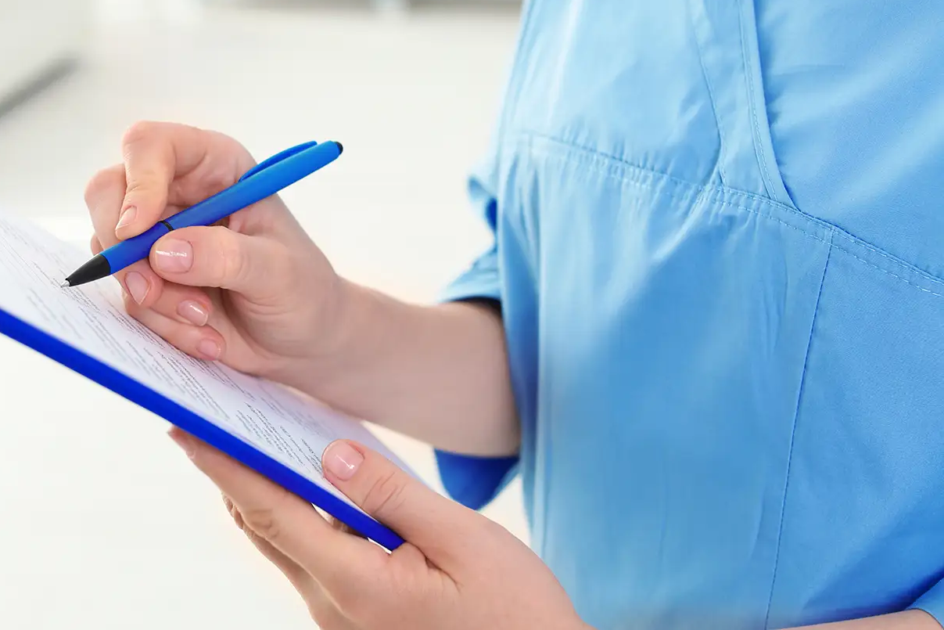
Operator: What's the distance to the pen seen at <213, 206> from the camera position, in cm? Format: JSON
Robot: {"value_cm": 87.8}
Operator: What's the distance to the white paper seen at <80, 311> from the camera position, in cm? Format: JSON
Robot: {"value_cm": 76.6}
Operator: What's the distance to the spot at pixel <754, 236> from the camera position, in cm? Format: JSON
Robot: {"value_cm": 79.5}
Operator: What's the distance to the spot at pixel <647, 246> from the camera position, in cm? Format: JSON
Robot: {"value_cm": 83.9}
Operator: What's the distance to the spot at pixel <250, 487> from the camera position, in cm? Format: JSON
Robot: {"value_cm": 78.0}
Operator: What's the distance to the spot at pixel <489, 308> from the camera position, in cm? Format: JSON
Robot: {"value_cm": 100.5}
